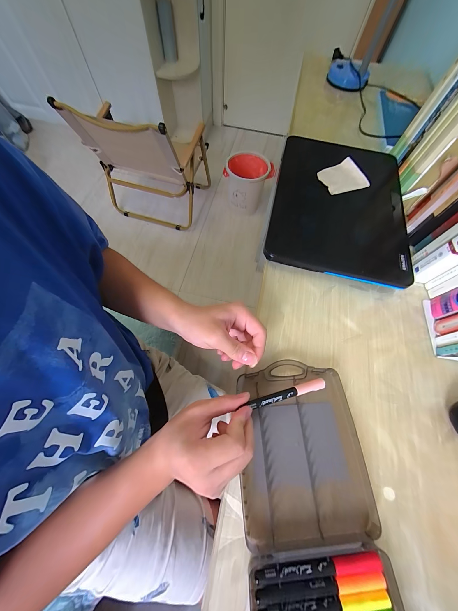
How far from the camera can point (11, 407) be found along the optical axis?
173 millimetres

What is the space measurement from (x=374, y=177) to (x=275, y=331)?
1.415 feet

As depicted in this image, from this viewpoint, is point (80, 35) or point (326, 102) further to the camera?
point (80, 35)

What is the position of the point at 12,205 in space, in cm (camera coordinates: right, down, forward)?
(-18.7, -8.6, 18.3)

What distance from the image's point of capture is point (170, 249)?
4.350ft

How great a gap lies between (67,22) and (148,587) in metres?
2.179

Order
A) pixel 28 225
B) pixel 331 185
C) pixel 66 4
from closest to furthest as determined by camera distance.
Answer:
pixel 28 225, pixel 331 185, pixel 66 4

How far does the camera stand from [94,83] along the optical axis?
4.331ft

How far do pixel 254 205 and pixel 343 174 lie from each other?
0.907m

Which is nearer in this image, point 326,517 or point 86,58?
point 326,517

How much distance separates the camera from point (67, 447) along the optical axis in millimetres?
219

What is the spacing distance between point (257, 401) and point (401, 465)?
206 mm

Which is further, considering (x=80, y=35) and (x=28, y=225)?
(x=80, y=35)

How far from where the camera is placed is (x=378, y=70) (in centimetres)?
76.5

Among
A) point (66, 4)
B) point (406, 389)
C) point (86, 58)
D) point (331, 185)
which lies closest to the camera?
point (406, 389)

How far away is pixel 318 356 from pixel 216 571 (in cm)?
27.0

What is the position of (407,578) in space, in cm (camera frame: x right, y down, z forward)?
(19.3, 29.5, 22.9)

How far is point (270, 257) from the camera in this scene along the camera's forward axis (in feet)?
1.197

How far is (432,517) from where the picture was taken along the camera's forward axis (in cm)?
25.2

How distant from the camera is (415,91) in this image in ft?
2.653

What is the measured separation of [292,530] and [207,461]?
15.0 centimetres

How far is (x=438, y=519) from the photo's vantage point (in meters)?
0.251

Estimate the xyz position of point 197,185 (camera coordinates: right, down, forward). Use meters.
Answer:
(-0.220, -0.833, 1.472)
